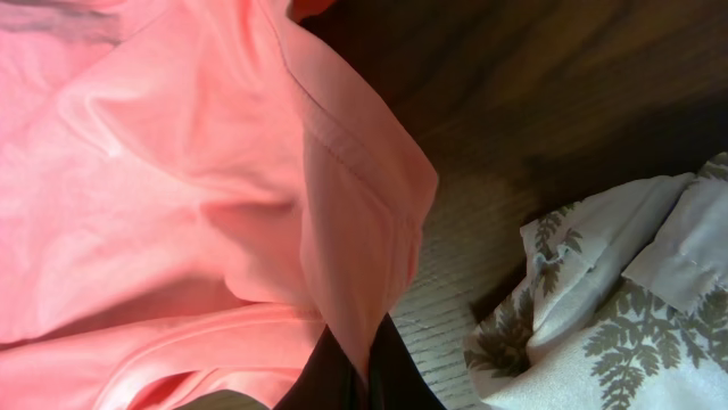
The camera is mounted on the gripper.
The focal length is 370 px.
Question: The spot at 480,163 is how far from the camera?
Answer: 6.9 inches

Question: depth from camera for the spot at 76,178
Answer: 9.0 inches

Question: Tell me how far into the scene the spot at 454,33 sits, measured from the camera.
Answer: 6.9 inches

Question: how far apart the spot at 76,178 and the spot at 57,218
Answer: 1.2 inches

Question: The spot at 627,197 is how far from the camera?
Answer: 5.6 inches

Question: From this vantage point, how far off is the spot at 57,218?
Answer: 9.1 inches

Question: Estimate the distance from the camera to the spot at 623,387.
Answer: 4.7 inches

